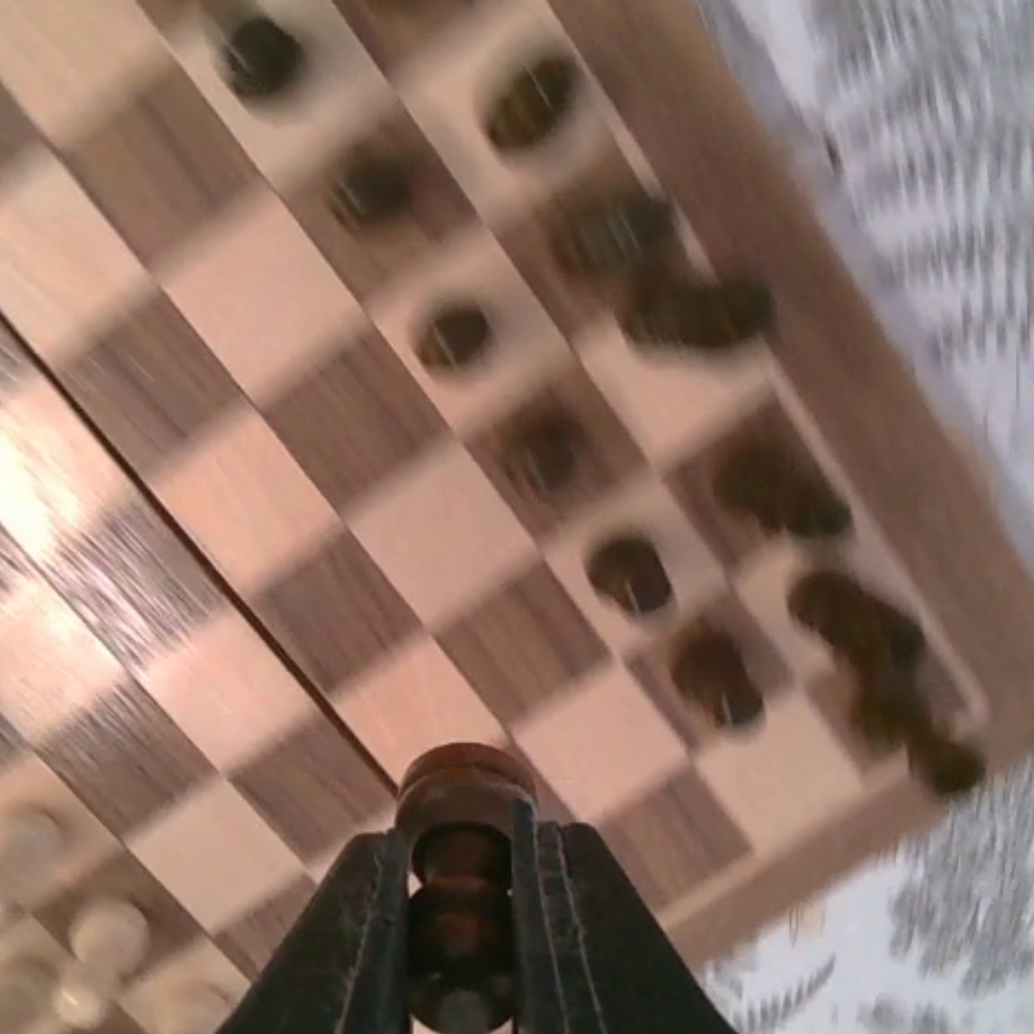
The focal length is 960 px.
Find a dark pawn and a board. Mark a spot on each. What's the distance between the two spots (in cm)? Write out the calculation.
Dark pawn: at (625, 568), depth ~ 20.1 cm
Board: at (3, 316), depth ~ 18.8 cm
Difference in the image plane ~ 13.5 cm
Depth difference = 20.1 - 18.8 = 1.3 cm
Straight-line distance = sqrt(difference in the image plane**2 + depth difference**2) = sqrt(13.5**2 + 1.3**2) = 13.6 cm
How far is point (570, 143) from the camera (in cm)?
18.5
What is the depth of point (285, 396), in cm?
19.5
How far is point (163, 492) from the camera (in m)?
0.198
